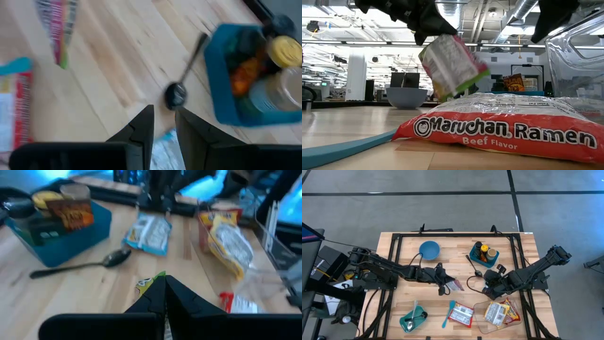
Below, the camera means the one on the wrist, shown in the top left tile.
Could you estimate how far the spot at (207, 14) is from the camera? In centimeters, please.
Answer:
36.8
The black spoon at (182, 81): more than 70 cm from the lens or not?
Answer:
no
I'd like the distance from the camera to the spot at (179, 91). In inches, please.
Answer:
10.9
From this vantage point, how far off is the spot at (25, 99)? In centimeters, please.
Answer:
23.0
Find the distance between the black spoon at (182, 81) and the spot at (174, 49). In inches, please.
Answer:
2.8
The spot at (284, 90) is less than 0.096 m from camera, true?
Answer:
no
